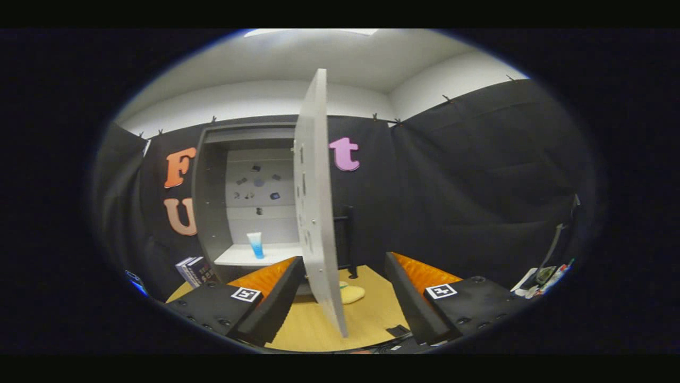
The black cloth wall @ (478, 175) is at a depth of 74.7 cm.
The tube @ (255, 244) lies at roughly 54.7 cm from the camera.
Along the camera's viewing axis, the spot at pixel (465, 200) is 83.0 cm out.
